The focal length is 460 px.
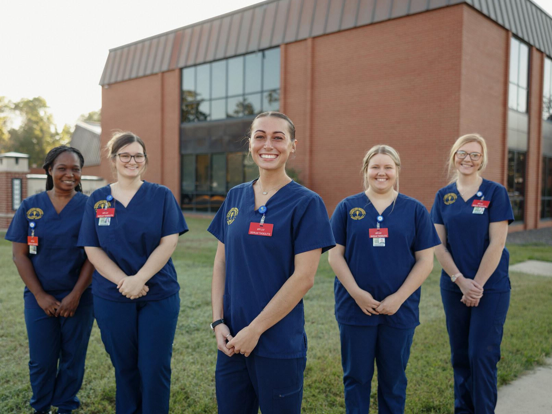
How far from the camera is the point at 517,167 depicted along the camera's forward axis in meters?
17.3

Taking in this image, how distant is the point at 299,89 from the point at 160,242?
1560 centimetres

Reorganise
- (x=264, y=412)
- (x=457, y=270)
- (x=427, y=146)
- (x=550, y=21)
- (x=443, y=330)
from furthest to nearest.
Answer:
(x=550, y=21) > (x=427, y=146) > (x=443, y=330) > (x=457, y=270) > (x=264, y=412)

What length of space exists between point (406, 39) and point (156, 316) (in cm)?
1433

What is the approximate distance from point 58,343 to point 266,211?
207 centimetres

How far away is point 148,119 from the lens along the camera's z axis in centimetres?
2341

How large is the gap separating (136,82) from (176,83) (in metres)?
3.25

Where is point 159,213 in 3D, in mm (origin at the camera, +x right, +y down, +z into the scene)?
(-764, 44, 2965)

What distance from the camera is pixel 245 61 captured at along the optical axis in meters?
19.5

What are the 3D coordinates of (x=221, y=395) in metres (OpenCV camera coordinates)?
(-0.27, 0.91, 2.20)

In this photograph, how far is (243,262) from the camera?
6.99ft

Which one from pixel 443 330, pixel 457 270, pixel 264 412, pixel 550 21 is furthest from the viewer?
pixel 550 21

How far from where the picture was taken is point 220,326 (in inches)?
87.1

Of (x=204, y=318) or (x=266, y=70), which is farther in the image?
(x=266, y=70)

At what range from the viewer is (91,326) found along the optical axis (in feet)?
11.1

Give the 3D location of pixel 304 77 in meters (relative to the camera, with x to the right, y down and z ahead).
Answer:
(1.08, -4.95, 17.53)

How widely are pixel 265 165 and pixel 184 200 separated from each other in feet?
67.9

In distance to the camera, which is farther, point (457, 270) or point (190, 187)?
point (190, 187)

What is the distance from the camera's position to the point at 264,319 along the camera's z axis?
2061 millimetres

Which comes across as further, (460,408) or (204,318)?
(204,318)

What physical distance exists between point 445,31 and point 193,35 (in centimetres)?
1204

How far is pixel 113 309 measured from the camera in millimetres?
2816

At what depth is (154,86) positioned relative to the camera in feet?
75.6
